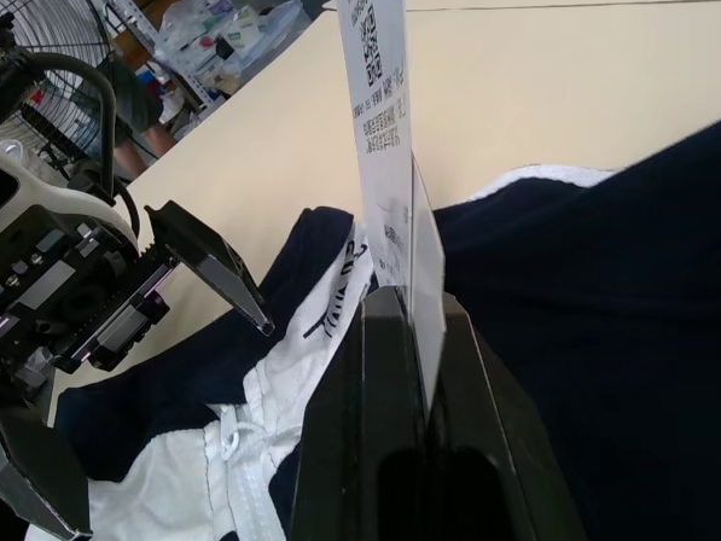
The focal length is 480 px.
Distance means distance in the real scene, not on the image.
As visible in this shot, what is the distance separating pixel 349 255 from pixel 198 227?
0.211 ft

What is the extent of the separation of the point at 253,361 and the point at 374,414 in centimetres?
14.8

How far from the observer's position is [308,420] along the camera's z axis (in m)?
0.065

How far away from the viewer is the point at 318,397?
6.7 cm

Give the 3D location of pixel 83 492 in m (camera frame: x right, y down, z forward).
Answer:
(-0.083, 0.067, 0.143)

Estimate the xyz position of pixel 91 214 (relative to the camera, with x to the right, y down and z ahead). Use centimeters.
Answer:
(-11.2, -2.3, 19.7)

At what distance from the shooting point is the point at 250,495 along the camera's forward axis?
0.553 ft

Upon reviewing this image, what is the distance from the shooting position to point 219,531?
0.166 metres

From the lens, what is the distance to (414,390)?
0.217ft

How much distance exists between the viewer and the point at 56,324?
181 millimetres

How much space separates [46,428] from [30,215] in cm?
7.6

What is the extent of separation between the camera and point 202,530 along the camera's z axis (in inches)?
6.62

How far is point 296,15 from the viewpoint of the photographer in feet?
3.319

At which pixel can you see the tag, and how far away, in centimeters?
(381,108), 9.7 centimeters

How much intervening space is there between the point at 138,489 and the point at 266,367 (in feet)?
0.223

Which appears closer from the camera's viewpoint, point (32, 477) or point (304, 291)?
point (32, 477)

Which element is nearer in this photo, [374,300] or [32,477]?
[374,300]

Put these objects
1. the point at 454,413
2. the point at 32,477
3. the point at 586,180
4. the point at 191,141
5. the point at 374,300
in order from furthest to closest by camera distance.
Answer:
the point at 191,141
the point at 586,180
the point at 32,477
the point at 374,300
the point at 454,413
